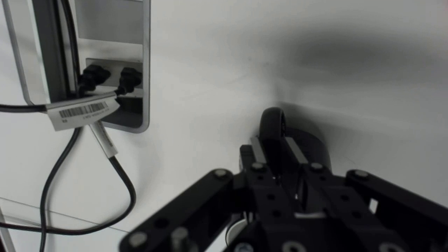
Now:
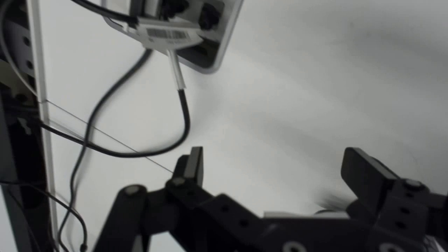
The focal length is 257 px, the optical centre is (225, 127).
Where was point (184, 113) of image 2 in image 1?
[123, 179]
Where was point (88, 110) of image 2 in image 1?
[38, 196]
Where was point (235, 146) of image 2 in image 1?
hidden
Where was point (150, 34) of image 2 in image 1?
[63, 116]
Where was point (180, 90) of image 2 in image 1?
[111, 158]
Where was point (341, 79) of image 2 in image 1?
[261, 108]
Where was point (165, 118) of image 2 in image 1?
[115, 184]
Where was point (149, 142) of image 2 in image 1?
[108, 211]
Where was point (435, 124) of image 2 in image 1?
[355, 127]
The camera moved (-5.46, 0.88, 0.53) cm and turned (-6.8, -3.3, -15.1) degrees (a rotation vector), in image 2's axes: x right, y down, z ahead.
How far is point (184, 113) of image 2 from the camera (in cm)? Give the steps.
In image 1: (123, 179)
Lens distortion: small
Without the rotation = (123, 179) rotated by (6.8, 3.3, 15.1) degrees = (135, 122)
Parallax in x = 135 - 184 = -49 px
Pixels from centre = 135 - 225 = -90 px
Depth = (focal length · move right - pixels from centre · move ahead) / parallax = (257 · (-5.46) - (-90) · 0.53) / (-49) = (-1403.22 - (-47.7)) / (-49) = -1355.52 / (-49) = 27.7 cm
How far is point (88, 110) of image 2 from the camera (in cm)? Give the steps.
In image 1: (38, 196)
Lens distortion: small
Without the rotation = (38, 196) rotated by (6.8, 3.3, 15.1) degrees = (55, 116)
Parallax in x = 55 - 88 = -33 px
Pixels from centre = 55 - 225 = -170 px
Depth = (focal length · move right - pixels from centre · move ahead) / parallax = (257 · (-5.46) - (-170) · 0.53) / (-33) = (-1403.22 - (-90.1)) / (-33) = -1313.12 / (-33) = 39.8 cm
